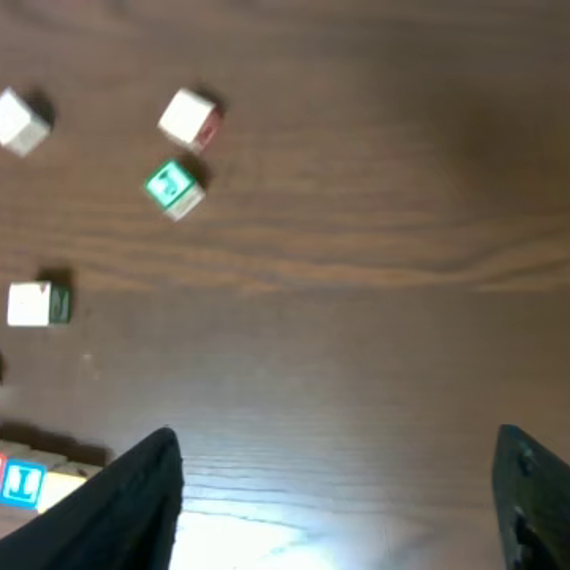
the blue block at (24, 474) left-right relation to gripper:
Left.
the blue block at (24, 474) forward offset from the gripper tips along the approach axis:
197 mm.
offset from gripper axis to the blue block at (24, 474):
215 mm left / 200 mm down.
